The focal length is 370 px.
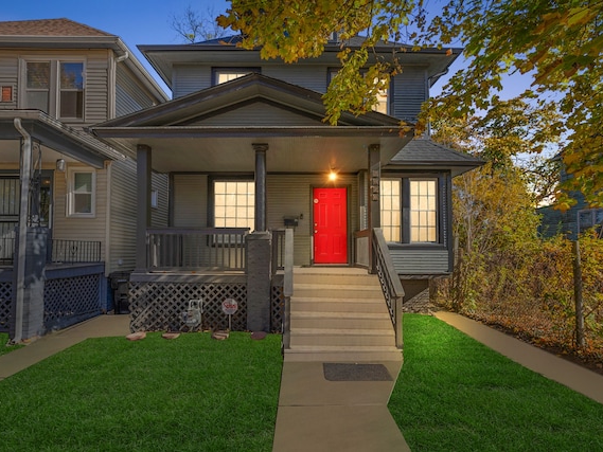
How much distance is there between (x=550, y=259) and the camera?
7414 mm

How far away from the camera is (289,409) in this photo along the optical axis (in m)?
4.02

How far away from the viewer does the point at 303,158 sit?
9063 mm

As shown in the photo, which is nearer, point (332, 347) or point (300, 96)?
point (332, 347)

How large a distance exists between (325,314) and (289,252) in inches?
52.5

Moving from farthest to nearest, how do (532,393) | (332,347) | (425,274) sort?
(425,274) > (332,347) > (532,393)

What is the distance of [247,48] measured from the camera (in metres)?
5.43

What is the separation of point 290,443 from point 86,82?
11314 millimetres

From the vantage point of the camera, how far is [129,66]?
11.4m

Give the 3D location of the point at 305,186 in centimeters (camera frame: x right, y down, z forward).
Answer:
(12, -112, 1042)

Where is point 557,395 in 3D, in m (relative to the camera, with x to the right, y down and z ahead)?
(3.12, 2.06, 4.44)

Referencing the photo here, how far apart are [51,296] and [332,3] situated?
8.06 metres

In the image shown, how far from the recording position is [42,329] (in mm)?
7441

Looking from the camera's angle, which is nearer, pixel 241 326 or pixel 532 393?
pixel 532 393

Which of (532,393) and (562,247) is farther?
(562,247)

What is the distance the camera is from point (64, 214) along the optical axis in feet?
33.4

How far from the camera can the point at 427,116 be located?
5.74m

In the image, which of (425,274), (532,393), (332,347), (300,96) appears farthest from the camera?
(425,274)

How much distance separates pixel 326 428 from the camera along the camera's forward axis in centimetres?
363

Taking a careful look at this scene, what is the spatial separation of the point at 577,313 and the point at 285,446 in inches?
222

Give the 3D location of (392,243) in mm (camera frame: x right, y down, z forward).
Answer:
(2496, 496, 9996)

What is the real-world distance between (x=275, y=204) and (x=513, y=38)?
24.1ft

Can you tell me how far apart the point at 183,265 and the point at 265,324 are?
2.97 m
